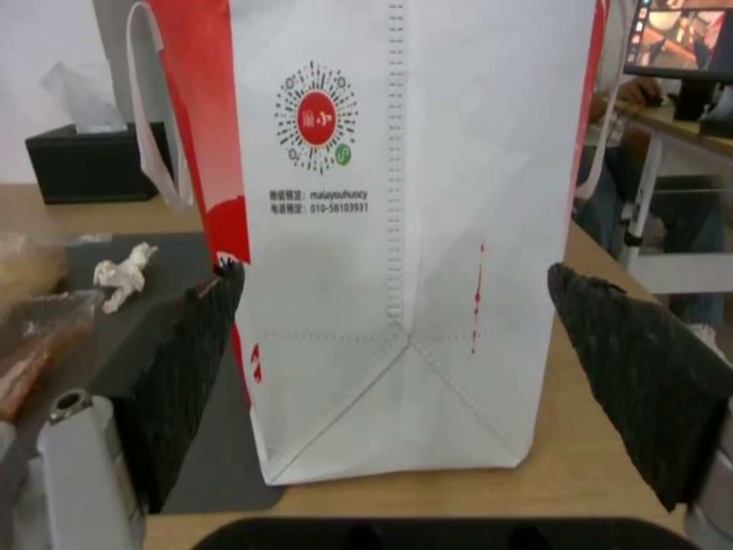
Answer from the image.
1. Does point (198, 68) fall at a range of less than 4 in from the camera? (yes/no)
no
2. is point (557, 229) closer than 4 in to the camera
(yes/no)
no
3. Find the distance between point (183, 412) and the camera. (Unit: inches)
3.3 in
